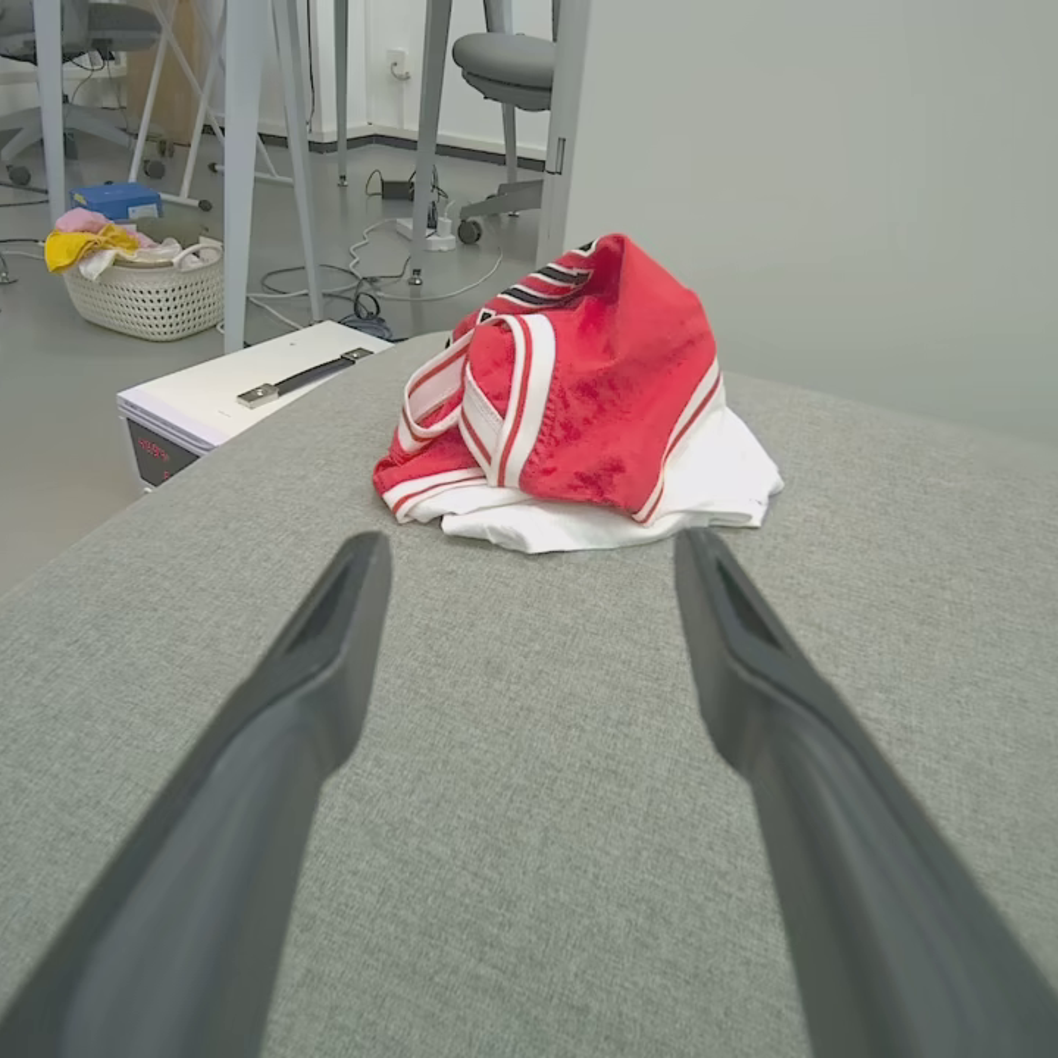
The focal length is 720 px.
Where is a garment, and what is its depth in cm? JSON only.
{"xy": [570, 443], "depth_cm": 30.9}
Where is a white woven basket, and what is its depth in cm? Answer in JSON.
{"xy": [153, 303], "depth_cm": 125.1}
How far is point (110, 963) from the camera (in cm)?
5.3
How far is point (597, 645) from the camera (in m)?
0.27
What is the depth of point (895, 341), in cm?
66.2
